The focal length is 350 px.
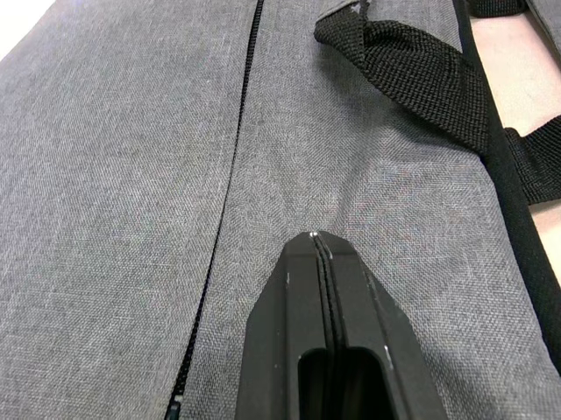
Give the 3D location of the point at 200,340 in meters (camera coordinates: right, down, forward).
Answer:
(-0.020, 0.032, 0.085)

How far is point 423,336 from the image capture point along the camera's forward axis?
7.9 cm

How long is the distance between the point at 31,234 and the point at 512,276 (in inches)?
5.41

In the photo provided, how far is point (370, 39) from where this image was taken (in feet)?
0.375

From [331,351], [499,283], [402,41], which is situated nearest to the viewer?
[331,351]

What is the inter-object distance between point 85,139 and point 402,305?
0.117m

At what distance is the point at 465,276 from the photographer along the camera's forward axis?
8.6cm

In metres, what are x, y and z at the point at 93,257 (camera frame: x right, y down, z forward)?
(-0.055, 0.014, 0.101)

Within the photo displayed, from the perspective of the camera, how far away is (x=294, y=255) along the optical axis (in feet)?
0.249

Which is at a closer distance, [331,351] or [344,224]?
[331,351]

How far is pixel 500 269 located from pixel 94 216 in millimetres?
116

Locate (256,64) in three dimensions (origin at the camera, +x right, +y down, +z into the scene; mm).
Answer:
(-9, -55, 130)

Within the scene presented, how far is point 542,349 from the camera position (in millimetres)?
75

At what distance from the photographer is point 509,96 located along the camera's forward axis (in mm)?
130

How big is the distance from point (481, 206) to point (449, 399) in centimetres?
5.2

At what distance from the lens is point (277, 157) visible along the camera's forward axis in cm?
11.2

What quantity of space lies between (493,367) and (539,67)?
0.408 ft

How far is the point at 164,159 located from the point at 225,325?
0.060 meters

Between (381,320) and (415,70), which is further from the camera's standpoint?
(415,70)

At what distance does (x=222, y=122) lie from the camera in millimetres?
120

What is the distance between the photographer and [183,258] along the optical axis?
0.097m

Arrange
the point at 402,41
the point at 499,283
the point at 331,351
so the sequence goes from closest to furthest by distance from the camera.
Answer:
1. the point at 331,351
2. the point at 499,283
3. the point at 402,41

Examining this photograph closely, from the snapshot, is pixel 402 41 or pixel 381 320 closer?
pixel 381 320
